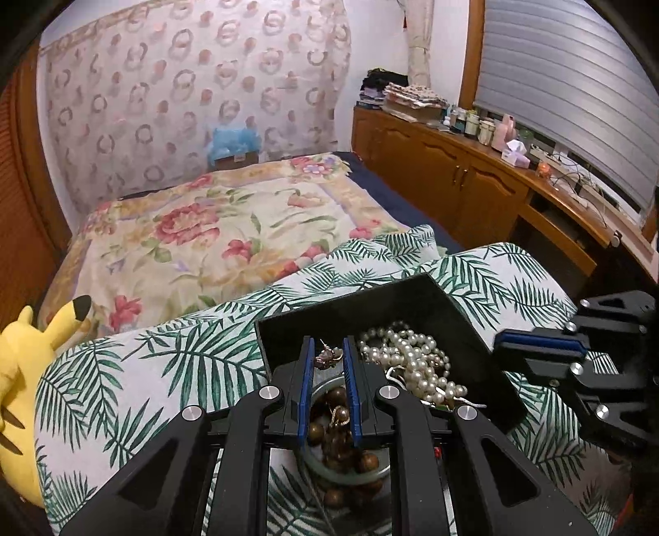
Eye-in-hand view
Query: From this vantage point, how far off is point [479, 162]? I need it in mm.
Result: approximately 1020 millimetres
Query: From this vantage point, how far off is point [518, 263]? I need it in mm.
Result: approximately 290 millimetres
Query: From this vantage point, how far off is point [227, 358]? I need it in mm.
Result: approximately 182 millimetres
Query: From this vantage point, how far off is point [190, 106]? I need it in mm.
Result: approximately 1233 millimetres
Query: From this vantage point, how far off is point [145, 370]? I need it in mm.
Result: approximately 162 millimetres
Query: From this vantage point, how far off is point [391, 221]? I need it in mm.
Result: approximately 861 millimetres
